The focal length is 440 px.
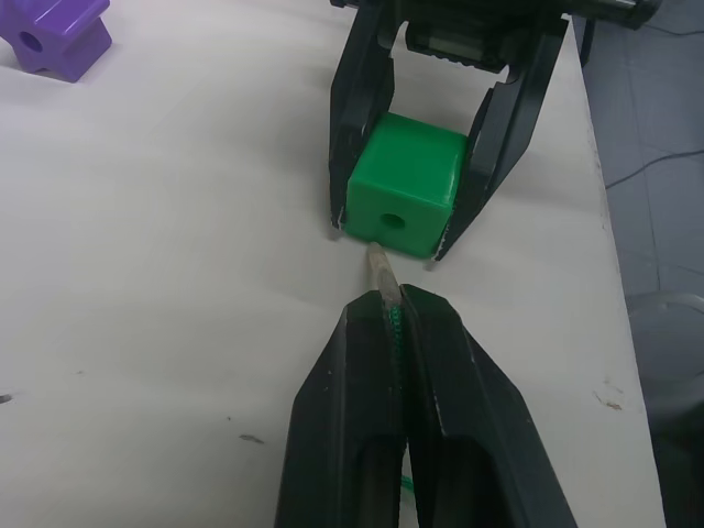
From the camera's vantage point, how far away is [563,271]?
0.480ft

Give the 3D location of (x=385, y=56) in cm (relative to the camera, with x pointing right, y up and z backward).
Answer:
(1.1, 6.3, -13.4)

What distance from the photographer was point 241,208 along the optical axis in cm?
14.4

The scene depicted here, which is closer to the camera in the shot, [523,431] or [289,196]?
[523,431]

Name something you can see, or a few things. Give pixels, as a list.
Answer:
- lace (381, 271)

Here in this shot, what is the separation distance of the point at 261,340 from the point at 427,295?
2.16 inches

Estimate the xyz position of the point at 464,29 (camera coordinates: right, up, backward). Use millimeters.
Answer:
(36, 73, -137)

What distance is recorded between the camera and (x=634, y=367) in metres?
0.13

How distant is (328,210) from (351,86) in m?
0.04

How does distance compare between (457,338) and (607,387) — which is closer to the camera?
(457,338)

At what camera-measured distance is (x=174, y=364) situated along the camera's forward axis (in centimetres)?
11.5

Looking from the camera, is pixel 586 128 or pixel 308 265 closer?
pixel 308 265

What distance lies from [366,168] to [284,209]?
0.04 metres

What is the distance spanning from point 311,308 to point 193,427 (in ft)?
0.14

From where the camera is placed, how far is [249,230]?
139mm

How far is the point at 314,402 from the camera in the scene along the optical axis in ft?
0.21

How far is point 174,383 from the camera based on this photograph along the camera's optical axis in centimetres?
11.2

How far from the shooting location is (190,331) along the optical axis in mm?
120
